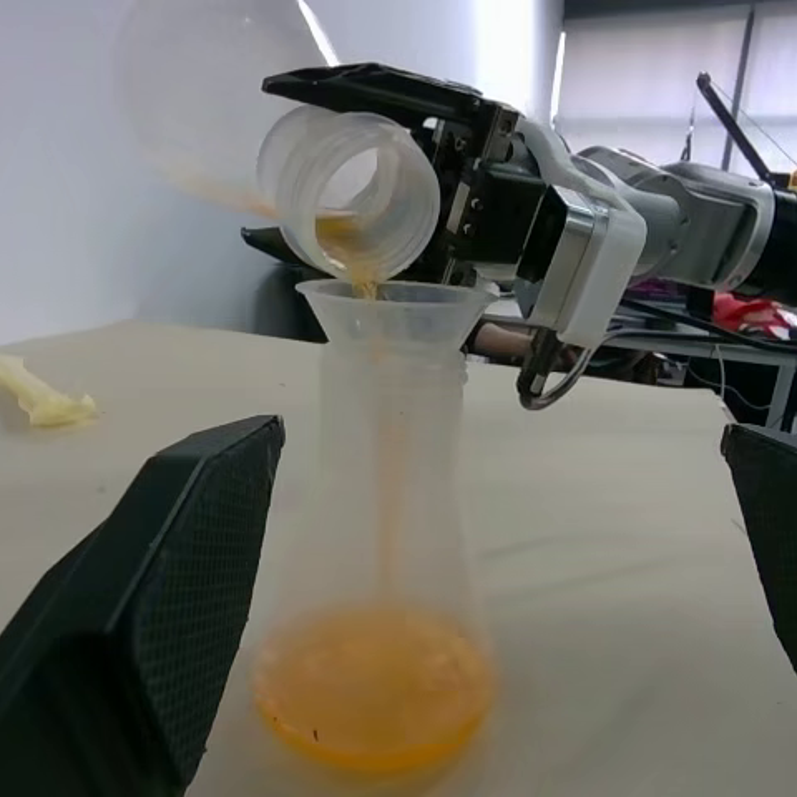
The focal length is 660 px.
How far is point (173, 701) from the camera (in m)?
0.064
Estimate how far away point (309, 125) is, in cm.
19.4
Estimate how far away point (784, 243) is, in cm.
31.2
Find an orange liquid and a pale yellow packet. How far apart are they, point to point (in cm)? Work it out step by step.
Orange liquid: pixel (400, 713), depth ≈ 21.3 cm
Pale yellow packet: pixel (50, 407), depth ≈ 47.6 cm
Difference in the image plane ≈ 29.4 cm
Depth difference = 47.6 - 21.3 = 26.3 cm
Distance = sqrt(difference in the image plane^2 + depth difference^2) = sqrt(29.4^2 + 26.3^2) = 39.4 cm
